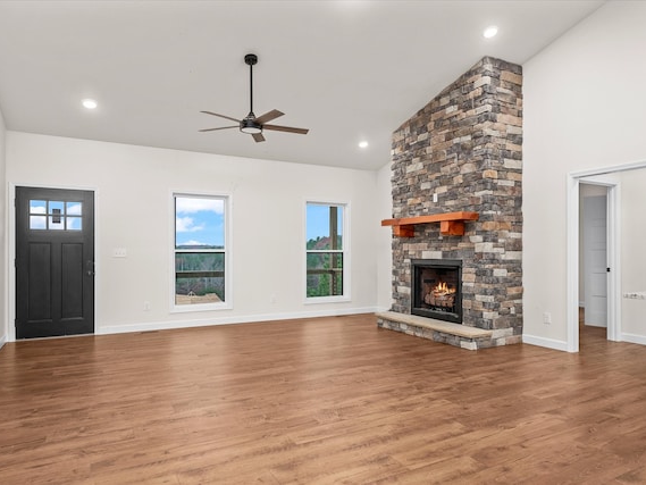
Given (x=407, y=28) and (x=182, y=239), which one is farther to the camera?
(x=182, y=239)

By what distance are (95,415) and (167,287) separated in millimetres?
3695

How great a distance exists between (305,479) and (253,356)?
9.19ft

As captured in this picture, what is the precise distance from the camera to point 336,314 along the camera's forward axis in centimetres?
807

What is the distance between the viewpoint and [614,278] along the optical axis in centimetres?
562

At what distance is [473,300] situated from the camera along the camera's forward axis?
544 centimetres

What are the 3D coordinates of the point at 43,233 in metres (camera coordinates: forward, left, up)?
(6.15, 3.80, 0.12)

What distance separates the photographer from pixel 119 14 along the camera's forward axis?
4.00 meters

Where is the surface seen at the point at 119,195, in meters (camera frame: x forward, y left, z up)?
(6.52, 2.95, 0.68)

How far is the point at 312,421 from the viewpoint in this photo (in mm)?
2995

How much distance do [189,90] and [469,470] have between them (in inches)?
190

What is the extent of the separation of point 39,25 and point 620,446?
5568mm

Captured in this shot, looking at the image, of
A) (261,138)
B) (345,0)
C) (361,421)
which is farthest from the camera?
(261,138)

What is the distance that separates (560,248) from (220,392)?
403cm

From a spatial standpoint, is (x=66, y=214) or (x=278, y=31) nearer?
(x=278, y=31)

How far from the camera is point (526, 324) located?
5455mm

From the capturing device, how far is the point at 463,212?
529cm

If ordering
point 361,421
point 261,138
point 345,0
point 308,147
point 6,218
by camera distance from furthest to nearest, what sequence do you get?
point 308,147, point 6,218, point 261,138, point 345,0, point 361,421

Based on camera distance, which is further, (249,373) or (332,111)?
(332,111)

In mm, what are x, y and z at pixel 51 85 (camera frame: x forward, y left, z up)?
(5002, 3009, 1739)

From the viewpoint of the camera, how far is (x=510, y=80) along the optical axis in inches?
216

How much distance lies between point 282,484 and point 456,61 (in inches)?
194

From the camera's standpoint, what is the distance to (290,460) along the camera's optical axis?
2.45 meters
